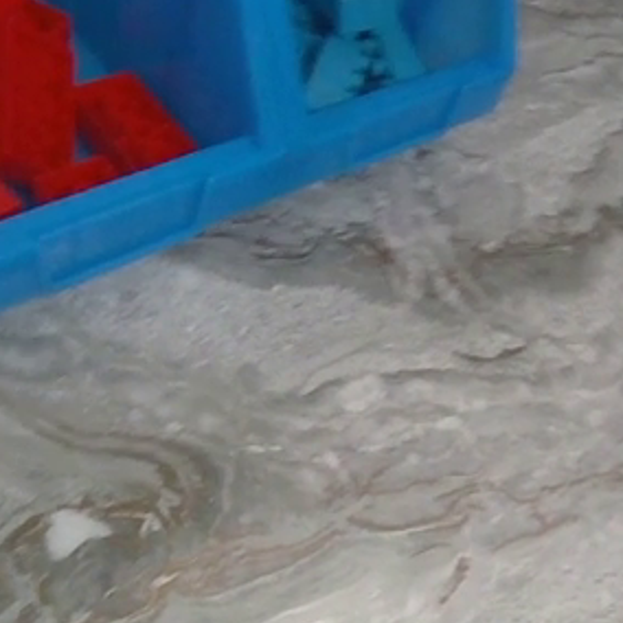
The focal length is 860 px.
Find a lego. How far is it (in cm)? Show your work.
Location: (126, 121)
Endpoints: (98, 152), (156, 102)
Size in the image = sqrt((156 - 98)^2 + (152 - 102)^2) = 77 px
True size ≈ 3.6 cm
Depth = focal length * true size / size in the image = 860 * 3.6 / 77 = 40.2 cm
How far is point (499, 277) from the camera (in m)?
0.450
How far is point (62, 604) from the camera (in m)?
0.301
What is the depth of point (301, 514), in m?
0.348
